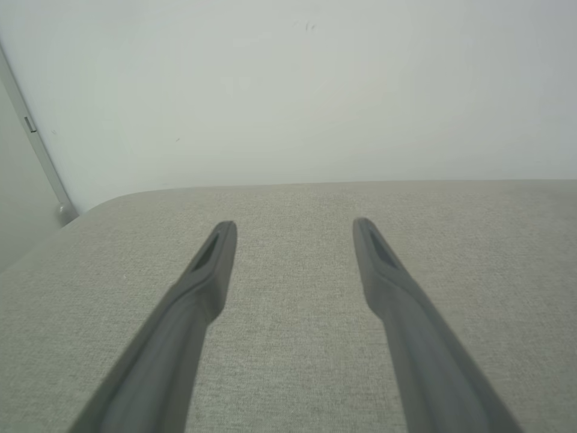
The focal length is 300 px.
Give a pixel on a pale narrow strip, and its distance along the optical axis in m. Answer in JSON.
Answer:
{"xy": [22, 114], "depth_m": 0.689}

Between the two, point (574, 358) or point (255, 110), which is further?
point (255, 110)

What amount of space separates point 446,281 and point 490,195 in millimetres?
224

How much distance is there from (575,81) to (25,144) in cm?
123.1

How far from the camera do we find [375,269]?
8.0 cm

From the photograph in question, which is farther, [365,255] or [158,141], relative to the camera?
[158,141]

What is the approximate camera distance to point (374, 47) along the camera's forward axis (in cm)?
55.4

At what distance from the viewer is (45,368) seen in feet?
0.788

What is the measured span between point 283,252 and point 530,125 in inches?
25.30

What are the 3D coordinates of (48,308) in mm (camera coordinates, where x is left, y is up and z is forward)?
(236, -91, 299)

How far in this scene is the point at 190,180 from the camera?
0.754m

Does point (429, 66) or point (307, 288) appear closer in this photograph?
point (307, 288)

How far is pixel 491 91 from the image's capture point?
56.6 centimetres

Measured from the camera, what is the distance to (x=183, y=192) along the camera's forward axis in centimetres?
52.9

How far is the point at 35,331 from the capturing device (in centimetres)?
27.4

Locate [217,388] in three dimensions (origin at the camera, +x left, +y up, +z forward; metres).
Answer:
(0.050, -0.123, 0.214)

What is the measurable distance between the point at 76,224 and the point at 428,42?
703 mm

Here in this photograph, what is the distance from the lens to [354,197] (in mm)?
436
